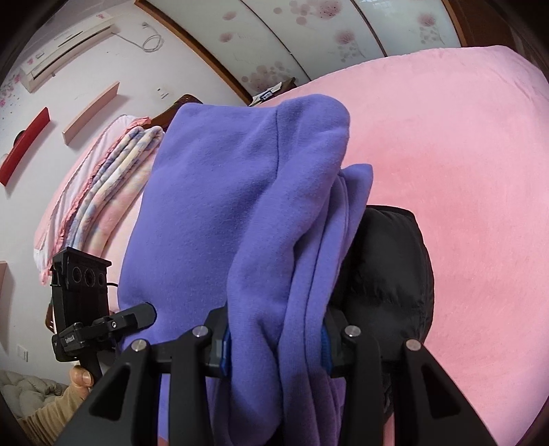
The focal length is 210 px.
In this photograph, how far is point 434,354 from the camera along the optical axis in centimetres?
15.2

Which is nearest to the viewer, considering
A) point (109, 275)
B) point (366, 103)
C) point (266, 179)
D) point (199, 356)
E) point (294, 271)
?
point (199, 356)

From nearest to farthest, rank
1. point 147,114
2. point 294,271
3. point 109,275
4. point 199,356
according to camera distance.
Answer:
1. point 199,356
2. point 294,271
3. point 109,275
4. point 147,114

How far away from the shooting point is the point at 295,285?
9.4cm

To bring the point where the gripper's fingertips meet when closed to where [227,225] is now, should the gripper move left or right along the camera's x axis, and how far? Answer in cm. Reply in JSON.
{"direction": "left", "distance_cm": 3.0}

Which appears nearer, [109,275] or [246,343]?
[246,343]

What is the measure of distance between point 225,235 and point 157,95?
5.392 feet

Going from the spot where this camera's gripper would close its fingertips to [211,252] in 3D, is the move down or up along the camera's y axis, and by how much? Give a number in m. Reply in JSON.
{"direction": "up", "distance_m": 0.026}

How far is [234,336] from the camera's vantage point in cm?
8.1

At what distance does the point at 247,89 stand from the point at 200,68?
522mm

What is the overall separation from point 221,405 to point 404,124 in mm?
532

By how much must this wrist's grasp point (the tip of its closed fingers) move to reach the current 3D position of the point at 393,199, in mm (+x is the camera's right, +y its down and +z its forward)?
(185, -92, 162)

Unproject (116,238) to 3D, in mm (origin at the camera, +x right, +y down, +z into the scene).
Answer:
(-440, 11, 456)

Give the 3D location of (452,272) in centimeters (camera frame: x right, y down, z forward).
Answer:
(21.4, 4.6, 18.5)

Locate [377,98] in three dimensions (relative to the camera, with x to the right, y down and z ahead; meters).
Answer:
(0.303, -0.406, 0.472)

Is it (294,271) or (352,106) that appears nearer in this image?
(294,271)

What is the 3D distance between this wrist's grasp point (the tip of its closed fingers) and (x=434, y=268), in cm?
20.9

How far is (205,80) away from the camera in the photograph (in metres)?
1.395

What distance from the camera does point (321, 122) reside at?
0.350ft

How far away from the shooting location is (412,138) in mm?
323

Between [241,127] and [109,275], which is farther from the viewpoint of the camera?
[109,275]

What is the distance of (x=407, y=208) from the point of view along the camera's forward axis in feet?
0.883

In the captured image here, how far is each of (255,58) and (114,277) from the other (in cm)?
189.4

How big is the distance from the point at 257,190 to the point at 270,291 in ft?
0.192

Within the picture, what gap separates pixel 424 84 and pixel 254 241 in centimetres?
69.3

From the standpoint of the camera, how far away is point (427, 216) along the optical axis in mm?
241

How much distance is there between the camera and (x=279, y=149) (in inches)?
4.74
